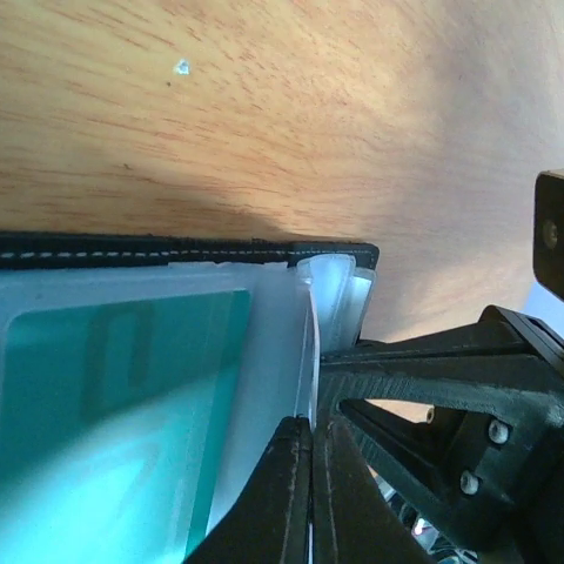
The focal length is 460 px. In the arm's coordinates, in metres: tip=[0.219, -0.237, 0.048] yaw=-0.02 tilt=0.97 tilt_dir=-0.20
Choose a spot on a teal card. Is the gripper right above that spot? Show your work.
Teal card: pixel (118, 390)
Spot straight below the gripper: (212, 380)
Offset right in the picture ≈ -0.022 m
Offset up in the picture ≈ 0.016 m (measured in the arm's xy plane; from this camera angle, the point appears below the landing spot)
Picture right, in the arm's axes = (cos(yaw), sin(yaw)) = (cos(-0.02), sin(-0.02)) = (1.000, -0.020)
Picture up, in the arm's axes = (-sin(yaw), cos(yaw)) = (0.020, 1.000)
Move = offset right × picture right + offset up × picture up = -0.022 × (1.000, -0.020) + 0.016 × (0.020, 1.000) = (-0.022, 0.016) m
Target = tip + move = (0.219, -0.237) + (-0.022, 0.016) = (0.197, -0.221) m
Distance to move = √((-0.022)² + 0.016²) = 0.027 m
Lined up (within 0.02 m)? 0.027 ≥ 0.02, so no
